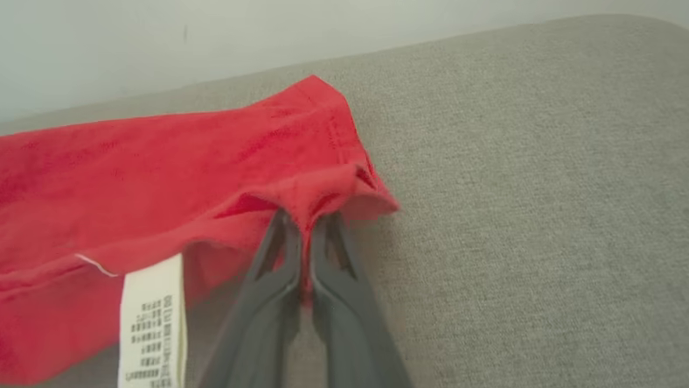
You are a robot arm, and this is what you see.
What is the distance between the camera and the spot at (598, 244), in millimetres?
212 mm
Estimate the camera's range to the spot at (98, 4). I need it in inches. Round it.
19 in
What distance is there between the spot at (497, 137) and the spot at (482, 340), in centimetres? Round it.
14 cm
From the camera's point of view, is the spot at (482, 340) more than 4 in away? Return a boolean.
True
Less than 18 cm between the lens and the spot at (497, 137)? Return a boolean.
False
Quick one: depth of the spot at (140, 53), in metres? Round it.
0.54 m
